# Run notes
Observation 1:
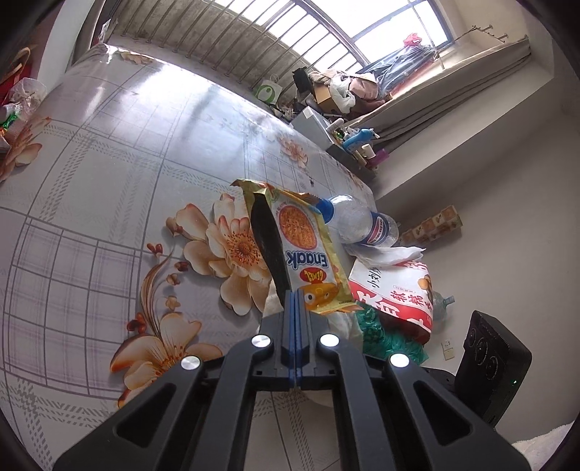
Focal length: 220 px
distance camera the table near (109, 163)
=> ~5.2 inches
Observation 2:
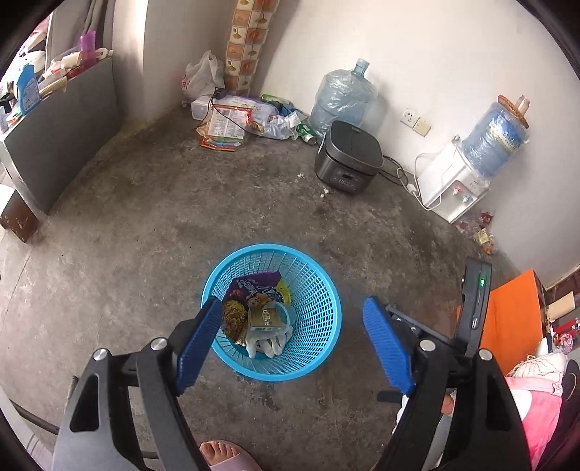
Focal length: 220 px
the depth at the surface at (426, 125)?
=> ~36.1 inches
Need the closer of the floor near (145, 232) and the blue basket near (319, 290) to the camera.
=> The blue basket
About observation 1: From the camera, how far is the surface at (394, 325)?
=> ~8.7 inches
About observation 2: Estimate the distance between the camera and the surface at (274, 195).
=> ~31.0 inches
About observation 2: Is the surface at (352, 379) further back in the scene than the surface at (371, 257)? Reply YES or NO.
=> NO
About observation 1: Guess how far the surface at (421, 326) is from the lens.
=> ~8.1 inches
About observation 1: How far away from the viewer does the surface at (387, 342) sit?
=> ~8.2 inches
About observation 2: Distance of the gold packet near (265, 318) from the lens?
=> ~21.3 inches
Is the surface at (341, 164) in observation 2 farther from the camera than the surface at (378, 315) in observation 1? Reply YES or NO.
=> YES
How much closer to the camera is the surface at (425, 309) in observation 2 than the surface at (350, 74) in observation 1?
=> 23.7 inches
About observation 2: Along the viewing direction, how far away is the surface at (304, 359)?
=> ~15.3 inches
